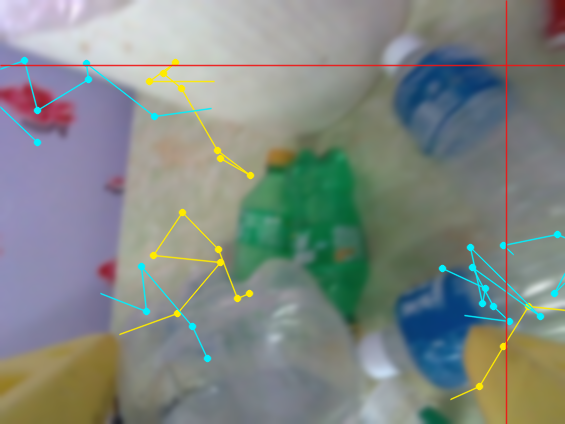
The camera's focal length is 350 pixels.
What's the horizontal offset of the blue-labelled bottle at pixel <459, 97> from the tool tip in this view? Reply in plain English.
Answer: 10.2 centimeters right.
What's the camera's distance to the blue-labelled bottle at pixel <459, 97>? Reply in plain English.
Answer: Around 20.2 centimeters.
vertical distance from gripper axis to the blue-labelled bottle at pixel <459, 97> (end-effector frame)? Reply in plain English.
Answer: Roughly 4.9 centimeters up.
